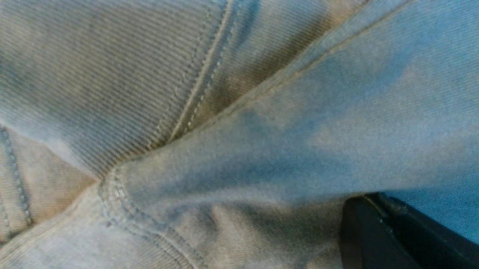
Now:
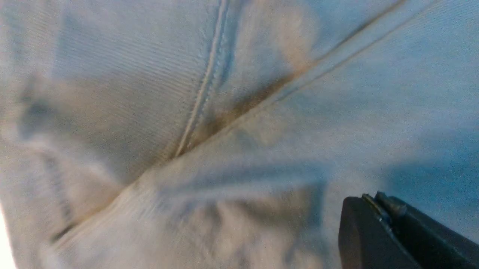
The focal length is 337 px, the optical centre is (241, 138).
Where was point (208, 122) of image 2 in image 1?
[218, 94]
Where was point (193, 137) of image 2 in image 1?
[196, 113]
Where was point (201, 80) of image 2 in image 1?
[213, 36]
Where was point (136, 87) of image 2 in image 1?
[124, 38]
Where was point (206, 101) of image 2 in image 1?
[217, 65]
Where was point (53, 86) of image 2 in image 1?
[7, 28]
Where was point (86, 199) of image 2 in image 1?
[51, 185]
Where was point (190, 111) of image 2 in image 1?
[195, 77]
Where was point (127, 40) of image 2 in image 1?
out of view
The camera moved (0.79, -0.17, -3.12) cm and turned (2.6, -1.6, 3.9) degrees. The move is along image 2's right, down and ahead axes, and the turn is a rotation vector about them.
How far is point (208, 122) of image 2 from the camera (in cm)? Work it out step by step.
Match in image 1: (218, 94)
Lens distortion: small
Without the rotation = (218, 94) rotated by (-2.6, 1.6, -3.9) degrees = (225, 111)
Shift in x = 225 − 208 = 17 px
Pixels from centre = 225 − 241 = -16 px
Depth = (focal length × move right − pixels from centre × move ahead) / shift = (337 × 0.79 − (-16) × (-3.12)) / 17 = (266.23 − 49.92) / 17 = 216.31 / 17 = 12.7 cm
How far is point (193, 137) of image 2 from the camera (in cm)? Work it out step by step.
Match in image 1: (196, 113)
Lens distortion: small
Without the rotation = (196, 113) rotated by (-2.6, 1.6, -3.9) degrees = (205, 131)
Shift in x = 205 − 193 = 12 px
Pixels from centre = 205 − 241 = -36 px
Depth = (focal length × move right − pixels from centre × move ahead) / shift = (337 × 0.79 − (-36) × (-3.12)) / 12 = (266.23 − 112.32) / 12 = 153.91 / 12 = 12.8 cm
